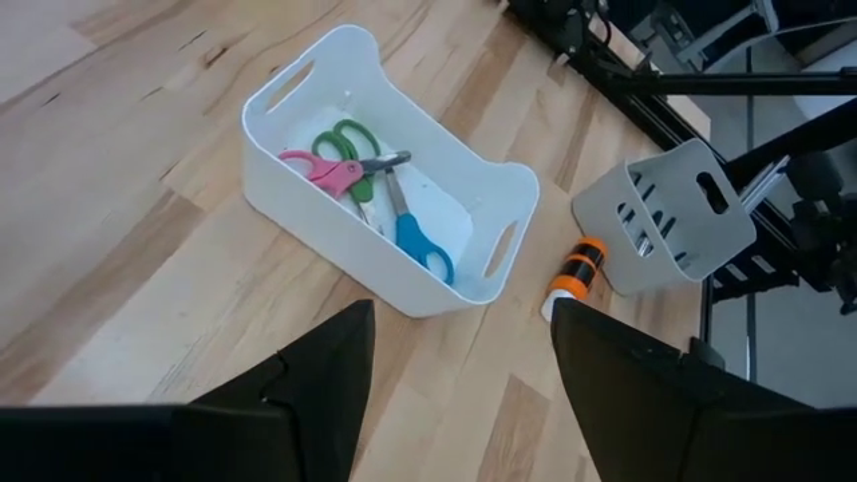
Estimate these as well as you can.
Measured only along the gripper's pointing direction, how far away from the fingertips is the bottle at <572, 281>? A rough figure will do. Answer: Projected onto the approach axis, the distance from the fingertips to the bottle at <572, 281> comes to 27cm.
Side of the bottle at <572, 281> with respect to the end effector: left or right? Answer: To reach the bottle at <572, 281>, the hand has to go right.
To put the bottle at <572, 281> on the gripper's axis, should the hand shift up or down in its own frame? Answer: To aim directly at the bottle at <572, 281>, the end effector must shift, in its own frame, down.
